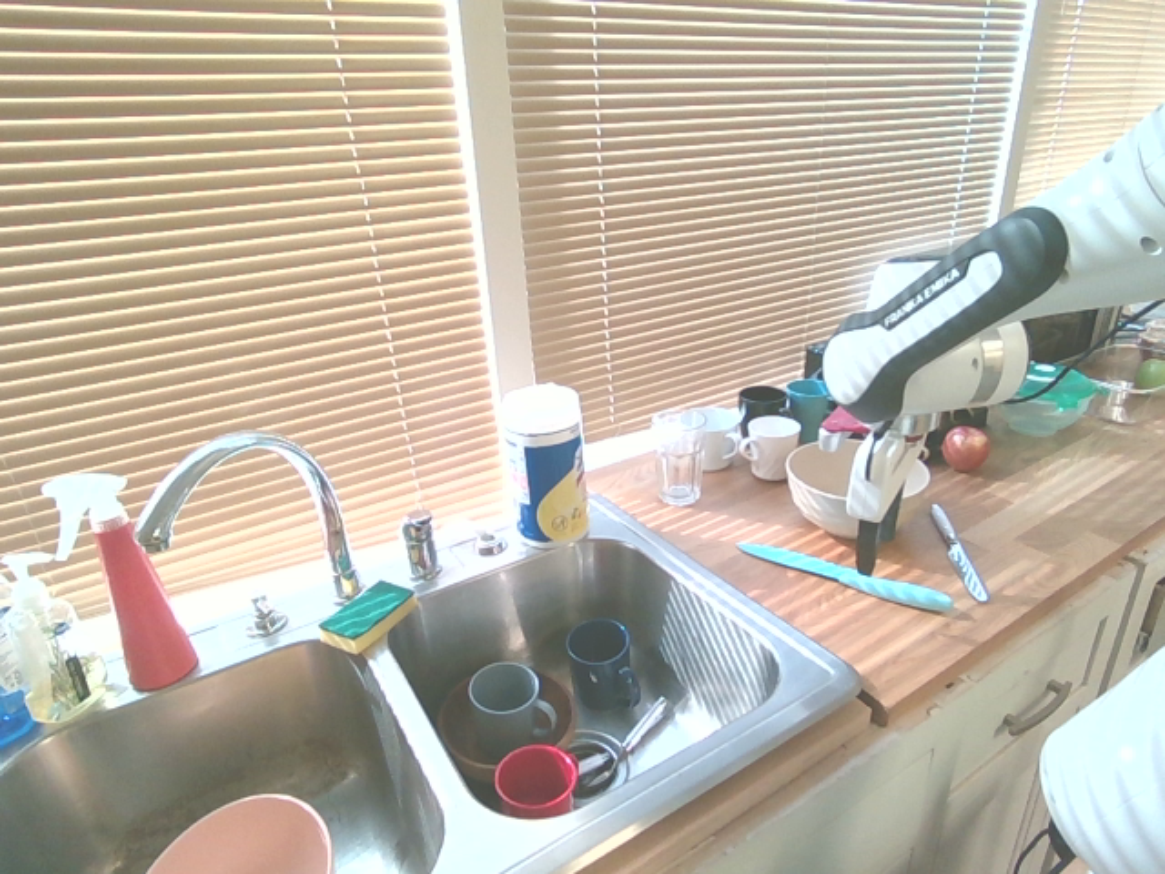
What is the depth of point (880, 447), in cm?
72.5
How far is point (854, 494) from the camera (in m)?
0.730
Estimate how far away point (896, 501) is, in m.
0.853
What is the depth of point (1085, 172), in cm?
45.2
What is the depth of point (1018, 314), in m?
0.492
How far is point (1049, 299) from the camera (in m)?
0.472
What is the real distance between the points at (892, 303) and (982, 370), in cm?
11.5
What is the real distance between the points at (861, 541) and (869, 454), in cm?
13.5
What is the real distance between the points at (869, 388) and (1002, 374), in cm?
12.1
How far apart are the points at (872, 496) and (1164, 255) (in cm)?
34.5
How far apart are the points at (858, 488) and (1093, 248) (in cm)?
33.2
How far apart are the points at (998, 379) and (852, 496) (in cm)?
17.7
